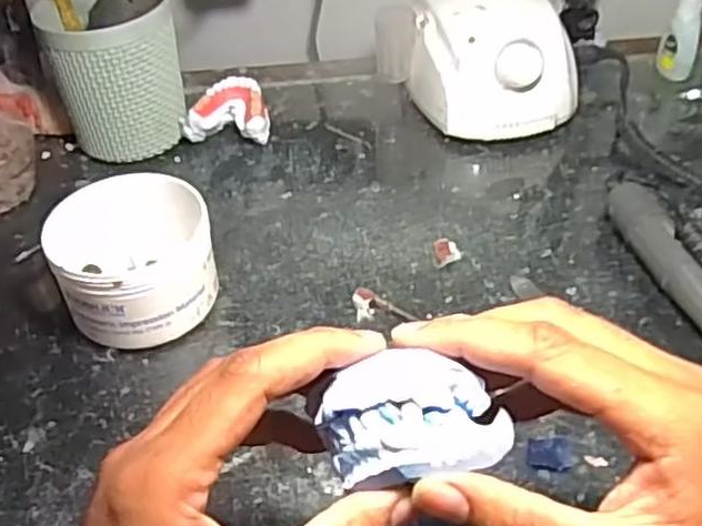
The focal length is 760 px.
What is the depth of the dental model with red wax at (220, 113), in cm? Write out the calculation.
Endpoints: (183, 121), (271, 121)
True size ≈ 6.8 cm
Size in pixels = 271 - 183 = 88 px
Distance = focal length · true size / size in pixels = 760 · 6.8 / 88 = 58.7 cm
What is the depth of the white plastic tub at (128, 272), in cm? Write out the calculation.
Endpoints: (46, 261), (215, 261)
True size ≈ 9.9 cm
Size in pixels = 215 - 46 = 169 px
Distance = focal length · true size / size in pixels = 760 · 9.9 / 169 = 44.5 cm
